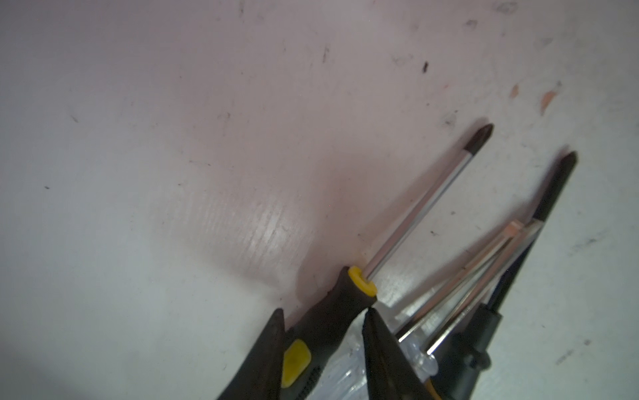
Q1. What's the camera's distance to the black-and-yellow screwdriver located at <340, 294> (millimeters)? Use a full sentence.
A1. Along the camera's viewing axis, the black-and-yellow screwdriver located at <340, 294> is 94 millimeters out.

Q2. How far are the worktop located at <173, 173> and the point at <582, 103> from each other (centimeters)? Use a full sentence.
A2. Between the worktop located at <173, 173> and the point at <582, 103>, the distance is 16.6 centimeters.

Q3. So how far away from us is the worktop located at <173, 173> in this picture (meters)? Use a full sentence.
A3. The estimated depth of the worktop located at <173, 173> from the camera is 0.101 meters.

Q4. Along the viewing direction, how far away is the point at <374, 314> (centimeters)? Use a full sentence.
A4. The estimated depth of the point at <374, 314> from the camera is 8.7 centimeters.

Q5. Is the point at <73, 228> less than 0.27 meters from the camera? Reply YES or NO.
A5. YES

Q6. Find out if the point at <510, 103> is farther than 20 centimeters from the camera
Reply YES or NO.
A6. NO

